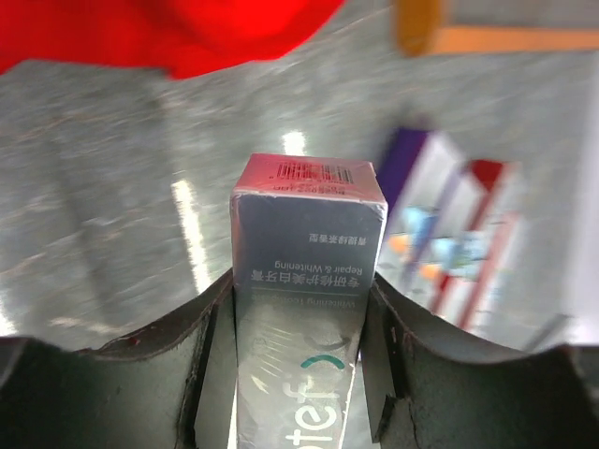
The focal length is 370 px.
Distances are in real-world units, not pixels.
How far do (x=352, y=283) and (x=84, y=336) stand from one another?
17.2cm

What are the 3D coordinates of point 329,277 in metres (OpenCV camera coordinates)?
(0.007, 0.015, 0.109)

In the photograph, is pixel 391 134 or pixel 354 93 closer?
pixel 354 93

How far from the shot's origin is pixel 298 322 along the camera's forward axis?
0.384 ft

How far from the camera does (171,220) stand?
22.1 centimetres

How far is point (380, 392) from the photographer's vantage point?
0.299 feet

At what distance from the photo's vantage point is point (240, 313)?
0.116 metres

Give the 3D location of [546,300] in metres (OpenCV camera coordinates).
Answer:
(0.452, 0.140, 0.680)

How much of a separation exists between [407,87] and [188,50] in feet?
0.666

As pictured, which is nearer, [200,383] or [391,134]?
[200,383]

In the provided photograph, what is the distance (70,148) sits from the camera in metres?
0.182

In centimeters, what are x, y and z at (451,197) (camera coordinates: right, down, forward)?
(13.2, -2.5, 32.8)

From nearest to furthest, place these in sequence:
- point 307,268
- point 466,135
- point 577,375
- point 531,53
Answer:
point 577,375
point 307,268
point 466,135
point 531,53

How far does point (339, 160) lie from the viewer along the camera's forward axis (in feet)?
0.417

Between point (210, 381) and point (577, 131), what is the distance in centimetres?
73.3

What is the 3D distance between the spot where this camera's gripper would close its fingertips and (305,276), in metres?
0.040

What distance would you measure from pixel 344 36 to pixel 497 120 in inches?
10.15

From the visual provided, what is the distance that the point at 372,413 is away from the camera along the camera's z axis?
10.4 cm

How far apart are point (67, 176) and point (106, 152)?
2.2 centimetres

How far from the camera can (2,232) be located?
17.3 centimetres

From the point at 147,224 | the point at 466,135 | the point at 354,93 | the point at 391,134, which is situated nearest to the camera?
the point at 147,224

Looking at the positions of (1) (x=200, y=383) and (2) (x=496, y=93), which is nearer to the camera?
(1) (x=200, y=383)

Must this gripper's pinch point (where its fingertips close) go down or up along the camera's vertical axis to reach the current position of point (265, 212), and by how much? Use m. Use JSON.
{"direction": "up", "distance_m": 0.022}

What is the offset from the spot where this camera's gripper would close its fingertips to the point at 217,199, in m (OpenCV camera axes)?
(-0.055, -0.035, 0.087)

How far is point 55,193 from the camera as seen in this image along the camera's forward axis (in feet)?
0.597

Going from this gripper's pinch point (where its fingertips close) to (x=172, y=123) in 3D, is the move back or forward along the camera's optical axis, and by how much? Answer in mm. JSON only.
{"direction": "forward", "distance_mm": 61}

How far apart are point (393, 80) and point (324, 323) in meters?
0.260
